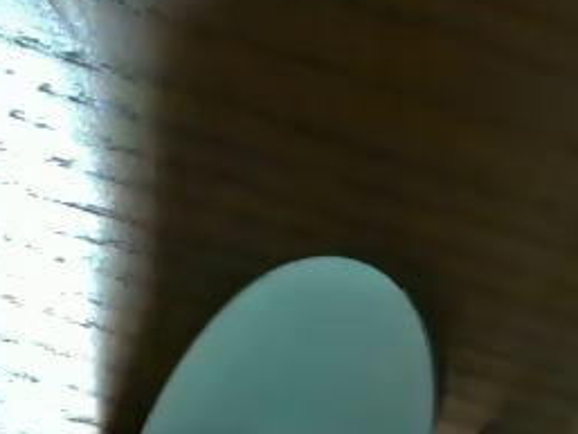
What's the depth to the spot at pixel (351, 205)?
[a] 150mm
[b] 76mm

b

What's the depth to the spot at pixel (48, 109)?
[a] 15mm
[b] 71mm
[c] 33mm

b

What's the depth to the spot at pixel (529, 32)?
[a] 105mm
[b] 27mm
[c] 42mm
[d] 66mm

d

What's the depth to the spot at pixel (387, 102)?
[a] 70mm
[b] 34mm

a

What's the depth to the spot at pixel (525, 342)?
[a] 58mm
[b] 84mm

b

